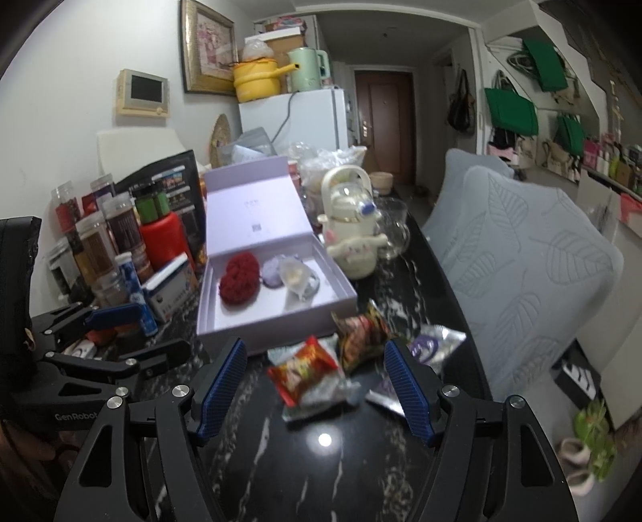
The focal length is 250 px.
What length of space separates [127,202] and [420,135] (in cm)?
398.4

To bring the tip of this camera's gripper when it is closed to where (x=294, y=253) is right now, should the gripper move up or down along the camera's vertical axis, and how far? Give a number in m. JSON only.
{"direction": "up", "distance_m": 0.080}

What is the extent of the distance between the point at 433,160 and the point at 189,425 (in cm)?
364.4

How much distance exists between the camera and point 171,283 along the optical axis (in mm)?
402

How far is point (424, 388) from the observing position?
76 millimetres

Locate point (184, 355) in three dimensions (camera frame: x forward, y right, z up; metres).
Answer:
(0.143, -0.088, -0.055)

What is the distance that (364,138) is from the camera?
3449 mm

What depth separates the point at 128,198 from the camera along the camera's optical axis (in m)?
0.334

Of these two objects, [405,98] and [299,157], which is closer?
[299,157]

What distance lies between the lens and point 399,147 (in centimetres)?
343.0

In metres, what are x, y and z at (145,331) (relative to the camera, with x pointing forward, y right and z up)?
(0.350, -0.299, -0.101)

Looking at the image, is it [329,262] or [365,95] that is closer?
[329,262]

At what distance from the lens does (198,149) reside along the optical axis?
82.6 centimetres

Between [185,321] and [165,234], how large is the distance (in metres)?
0.178

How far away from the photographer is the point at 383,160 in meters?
3.601

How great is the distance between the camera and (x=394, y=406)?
0.225 metres

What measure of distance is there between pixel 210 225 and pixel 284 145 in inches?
29.69

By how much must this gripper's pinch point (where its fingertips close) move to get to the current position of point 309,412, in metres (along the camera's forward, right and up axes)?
(0.104, -0.008, -0.110)

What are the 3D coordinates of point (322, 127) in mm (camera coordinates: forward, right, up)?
(1002, 29, 675)

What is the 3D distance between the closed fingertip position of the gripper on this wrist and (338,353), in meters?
0.177

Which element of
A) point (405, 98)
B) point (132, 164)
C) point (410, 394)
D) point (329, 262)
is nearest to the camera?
point (410, 394)

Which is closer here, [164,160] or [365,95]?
[164,160]

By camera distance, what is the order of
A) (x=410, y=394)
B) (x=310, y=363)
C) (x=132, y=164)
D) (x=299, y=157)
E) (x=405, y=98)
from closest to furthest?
(x=410, y=394) < (x=310, y=363) < (x=132, y=164) < (x=299, y=157) < (x=405, y=98)

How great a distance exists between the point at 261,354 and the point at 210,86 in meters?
1.078

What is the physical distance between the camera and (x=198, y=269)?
20.87 inches

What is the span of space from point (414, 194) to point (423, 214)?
0.845 m

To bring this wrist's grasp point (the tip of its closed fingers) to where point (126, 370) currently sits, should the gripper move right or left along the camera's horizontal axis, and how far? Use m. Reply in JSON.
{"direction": "left", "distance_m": 0.102}
